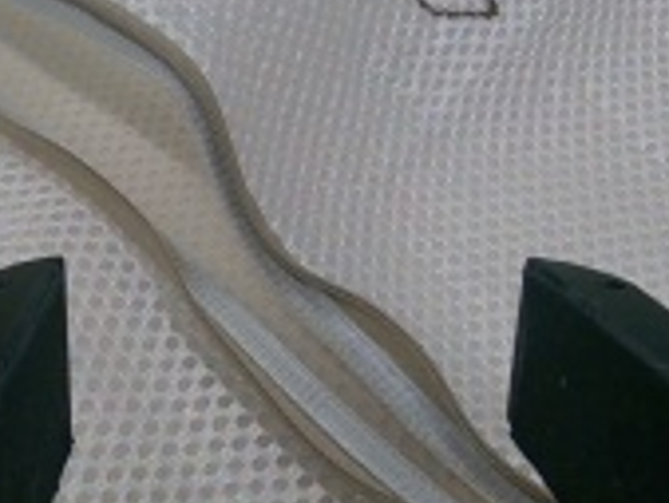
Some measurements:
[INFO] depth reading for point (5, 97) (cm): 18.2
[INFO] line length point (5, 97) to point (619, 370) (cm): 14.5
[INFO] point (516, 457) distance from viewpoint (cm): 15.0
